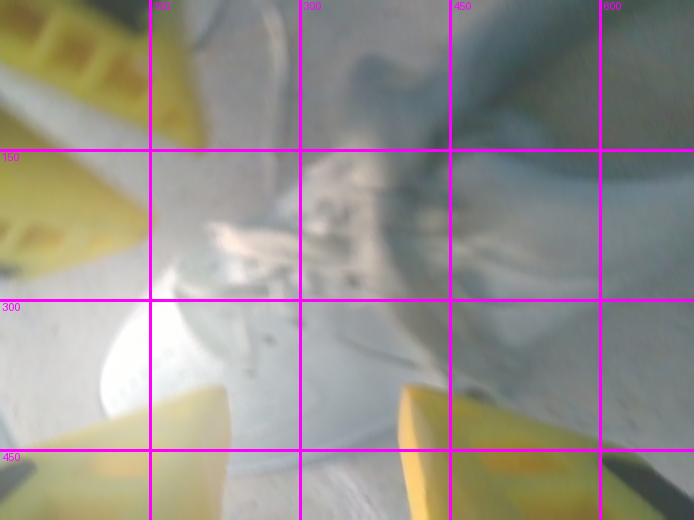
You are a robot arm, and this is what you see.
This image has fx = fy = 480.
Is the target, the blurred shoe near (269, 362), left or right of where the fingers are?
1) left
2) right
1

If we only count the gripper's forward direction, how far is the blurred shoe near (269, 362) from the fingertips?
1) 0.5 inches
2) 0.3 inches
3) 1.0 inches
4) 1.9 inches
4

